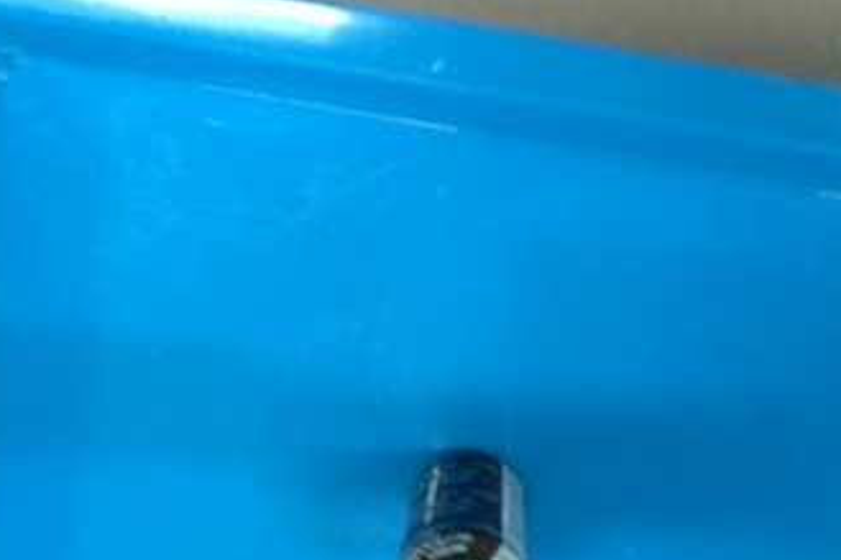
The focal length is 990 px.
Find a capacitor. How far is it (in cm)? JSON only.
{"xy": [463, 551], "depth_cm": 21.1}
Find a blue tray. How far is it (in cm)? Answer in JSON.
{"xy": [154, 285], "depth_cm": 24.8}
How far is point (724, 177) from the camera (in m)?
0.238
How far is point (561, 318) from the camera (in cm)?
24.7
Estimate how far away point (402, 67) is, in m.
0.205
